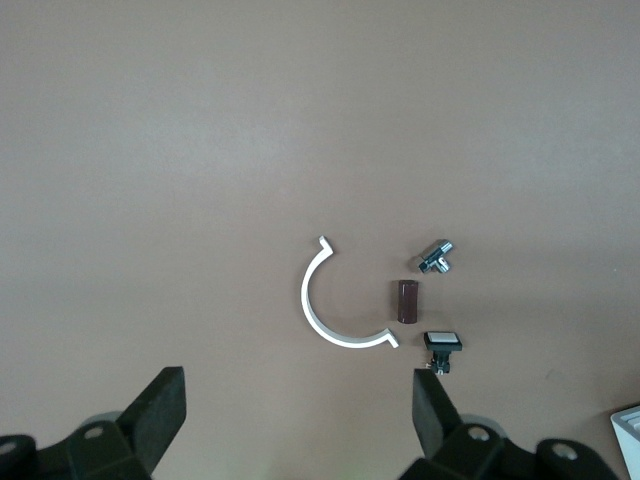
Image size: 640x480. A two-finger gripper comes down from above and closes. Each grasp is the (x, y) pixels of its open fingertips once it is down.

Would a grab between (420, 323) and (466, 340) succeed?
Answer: No

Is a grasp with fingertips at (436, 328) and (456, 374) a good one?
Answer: No

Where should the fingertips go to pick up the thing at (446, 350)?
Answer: [[414, 341], [466, 343]]

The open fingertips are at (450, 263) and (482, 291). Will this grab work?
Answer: No

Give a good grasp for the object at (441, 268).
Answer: [[424, 245], [451, 272]]

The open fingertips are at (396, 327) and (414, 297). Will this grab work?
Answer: No

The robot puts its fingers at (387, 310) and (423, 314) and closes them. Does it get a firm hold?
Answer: Yes

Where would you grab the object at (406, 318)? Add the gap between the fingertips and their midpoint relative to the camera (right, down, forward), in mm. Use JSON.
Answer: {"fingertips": [[390, 299], [421, 300]], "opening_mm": 47, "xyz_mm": [125, 84, 586]}

